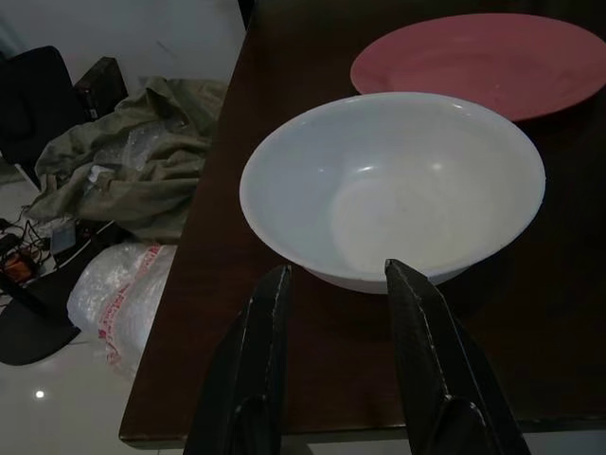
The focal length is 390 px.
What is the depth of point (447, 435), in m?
0.070
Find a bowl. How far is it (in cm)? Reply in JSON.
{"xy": [426, 180], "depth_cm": 24.8}
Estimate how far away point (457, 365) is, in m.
0.070
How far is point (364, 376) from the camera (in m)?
0.186
